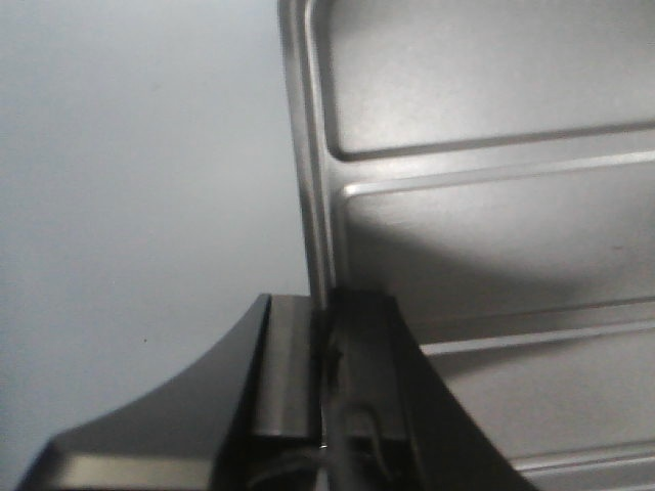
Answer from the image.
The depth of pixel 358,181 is 0.112 m.
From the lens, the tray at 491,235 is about 0.119 m away.
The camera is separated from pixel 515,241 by 0.119 m.
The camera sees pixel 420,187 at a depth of 0.115 m.
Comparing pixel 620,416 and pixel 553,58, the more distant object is pixel 620,416.
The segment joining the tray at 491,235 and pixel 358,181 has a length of 0.035 m.
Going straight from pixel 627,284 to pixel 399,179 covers 0.063 m.
